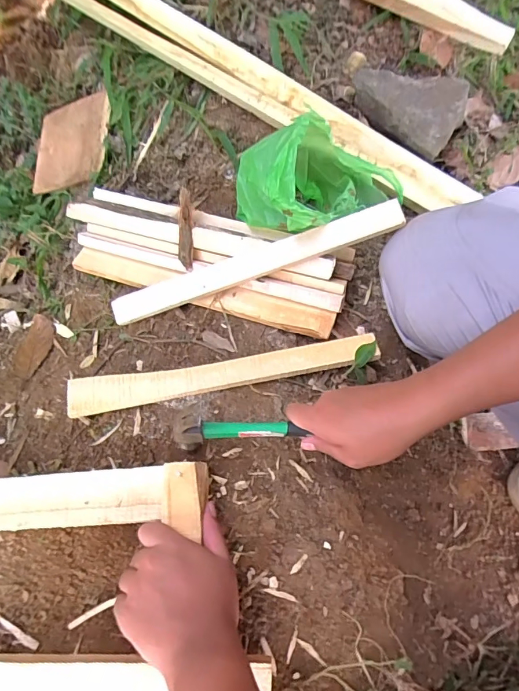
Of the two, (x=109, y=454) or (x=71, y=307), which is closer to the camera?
(x=109, y=454)

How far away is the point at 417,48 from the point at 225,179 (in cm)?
39.4

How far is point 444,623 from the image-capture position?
1.676 feet

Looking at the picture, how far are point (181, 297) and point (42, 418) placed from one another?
0.241 meters

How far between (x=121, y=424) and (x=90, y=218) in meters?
0.322

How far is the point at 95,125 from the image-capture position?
80.7cm

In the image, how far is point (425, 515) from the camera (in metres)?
0.568

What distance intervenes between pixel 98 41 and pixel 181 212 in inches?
23.09

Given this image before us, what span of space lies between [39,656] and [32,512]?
136 millimetres

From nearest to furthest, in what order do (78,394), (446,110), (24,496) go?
(24,496) < (78,394) < (446,110)

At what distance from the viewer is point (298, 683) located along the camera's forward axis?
42.8 centimetres

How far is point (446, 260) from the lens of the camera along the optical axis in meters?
0.460

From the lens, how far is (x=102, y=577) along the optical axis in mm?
456

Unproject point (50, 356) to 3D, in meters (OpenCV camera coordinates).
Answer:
(-0.306, 0.016, 0.615)

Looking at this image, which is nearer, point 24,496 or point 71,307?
point 24,496

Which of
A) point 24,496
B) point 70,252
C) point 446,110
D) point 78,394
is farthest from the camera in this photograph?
point 70,252

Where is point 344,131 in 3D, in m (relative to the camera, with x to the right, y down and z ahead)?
(0.133, -0.335, 0.656)

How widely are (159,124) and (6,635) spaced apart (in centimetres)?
75.8

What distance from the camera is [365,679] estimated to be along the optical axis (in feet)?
1.475

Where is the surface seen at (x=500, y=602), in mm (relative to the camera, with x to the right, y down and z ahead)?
(316, 337, 551)

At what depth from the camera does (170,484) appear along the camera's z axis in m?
0.450

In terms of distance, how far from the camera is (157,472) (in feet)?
1.537

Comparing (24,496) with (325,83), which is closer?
(24,496)
